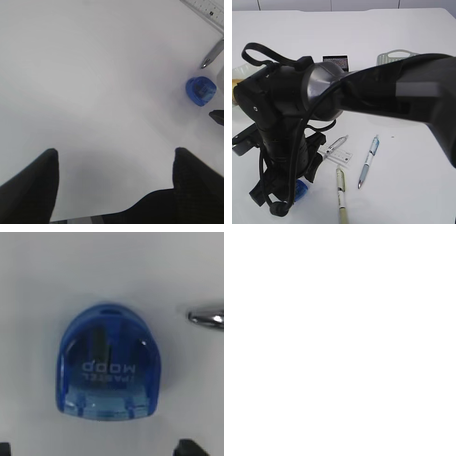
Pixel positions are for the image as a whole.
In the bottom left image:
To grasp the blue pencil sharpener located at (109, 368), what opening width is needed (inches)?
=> 1.4 in
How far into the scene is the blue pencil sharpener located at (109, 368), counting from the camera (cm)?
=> 13.4 cm
